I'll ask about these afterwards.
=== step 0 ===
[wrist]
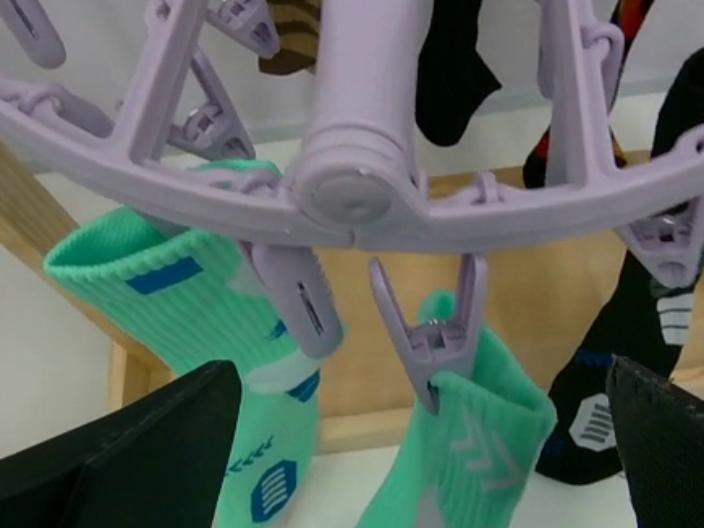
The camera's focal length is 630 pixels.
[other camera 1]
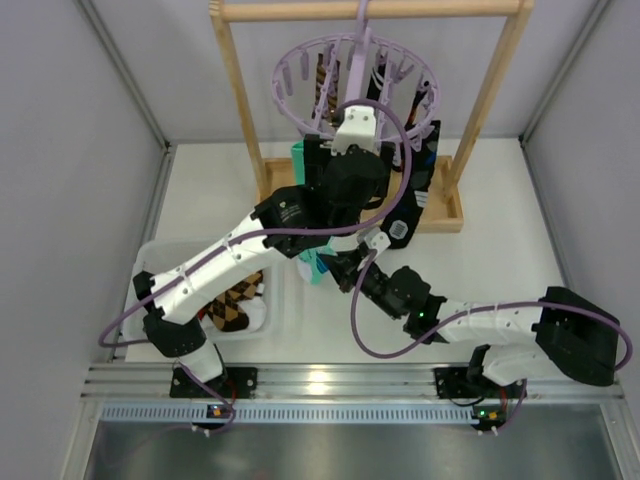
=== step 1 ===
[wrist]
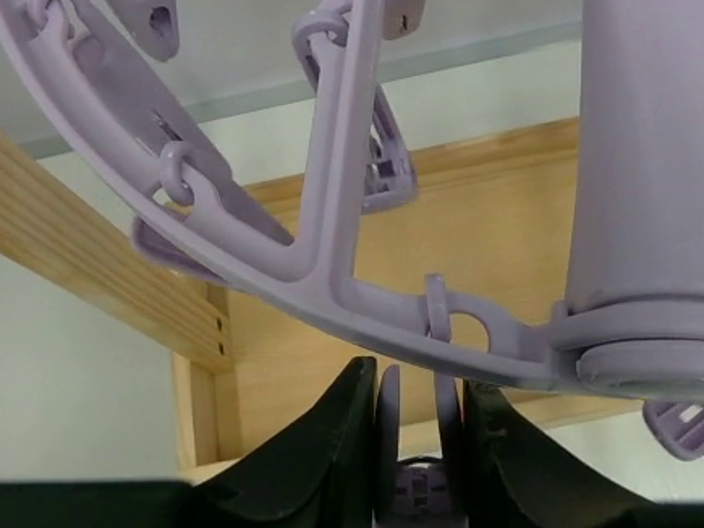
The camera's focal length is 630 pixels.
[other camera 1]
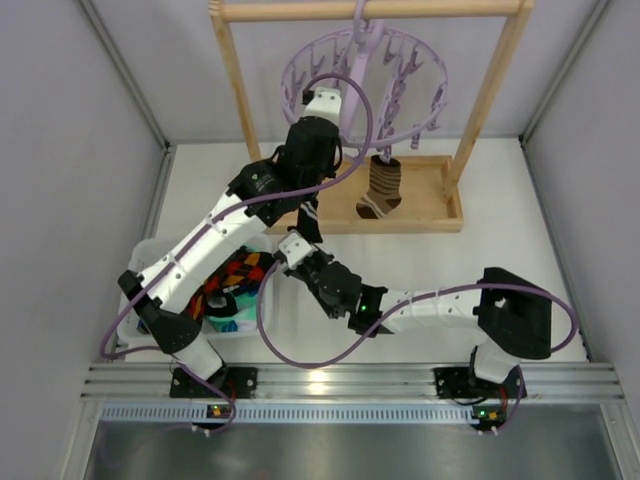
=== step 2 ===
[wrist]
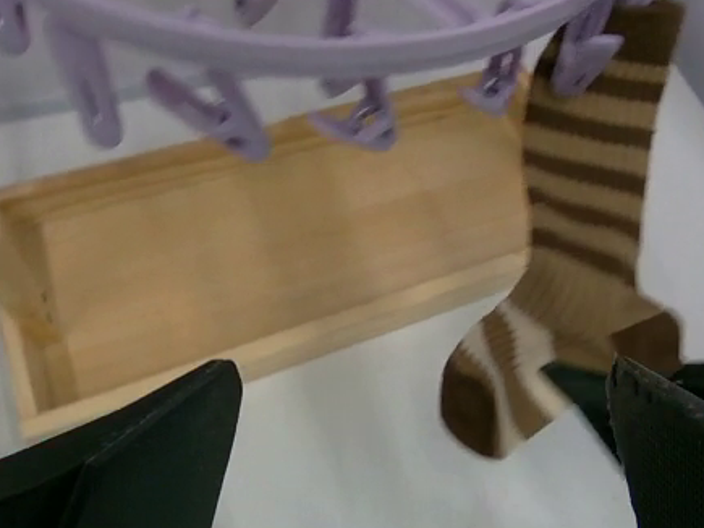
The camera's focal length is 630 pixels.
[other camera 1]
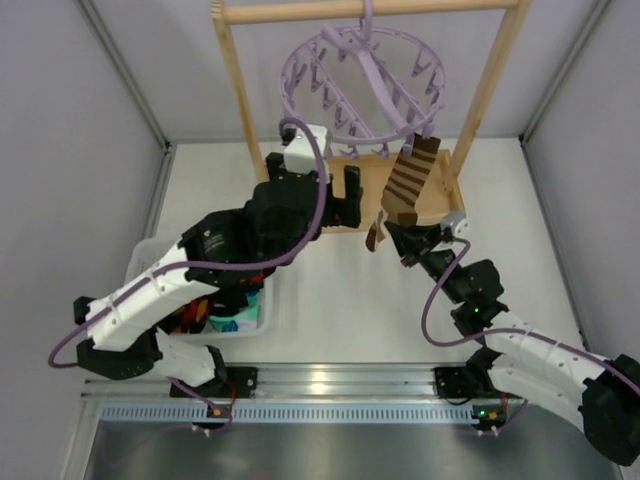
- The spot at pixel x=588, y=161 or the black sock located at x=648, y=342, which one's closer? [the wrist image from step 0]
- The nearer one is the spot at pixel x=588, y=161.
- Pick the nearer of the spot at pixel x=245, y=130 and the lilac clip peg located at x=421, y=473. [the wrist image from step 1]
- The lilac clip peg located at x=421, y=473 is closer to the camera.
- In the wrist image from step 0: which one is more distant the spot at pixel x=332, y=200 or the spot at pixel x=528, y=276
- The spot at pixel x=528, y=276 is the more distant one.
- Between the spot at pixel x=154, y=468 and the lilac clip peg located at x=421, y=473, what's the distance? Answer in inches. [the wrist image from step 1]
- It's about 18.0 in.
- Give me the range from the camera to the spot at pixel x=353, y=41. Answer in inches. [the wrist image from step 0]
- Its depth is about 6.1 in.
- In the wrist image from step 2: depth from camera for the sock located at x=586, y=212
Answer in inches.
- Somewhere near 12.2 in.
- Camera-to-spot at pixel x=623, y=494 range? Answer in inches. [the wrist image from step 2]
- That's 21.3 in.
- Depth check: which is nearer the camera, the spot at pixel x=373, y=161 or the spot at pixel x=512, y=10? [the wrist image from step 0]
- The spot at pixel x=373, y=161 is nearer the lens.
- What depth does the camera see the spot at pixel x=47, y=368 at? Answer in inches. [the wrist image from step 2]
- Maybe 22.5 in.
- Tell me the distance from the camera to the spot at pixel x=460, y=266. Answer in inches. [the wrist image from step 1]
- Estimated at 20.8 in.
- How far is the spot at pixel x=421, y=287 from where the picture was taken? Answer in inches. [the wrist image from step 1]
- The depth is 20.8 in.
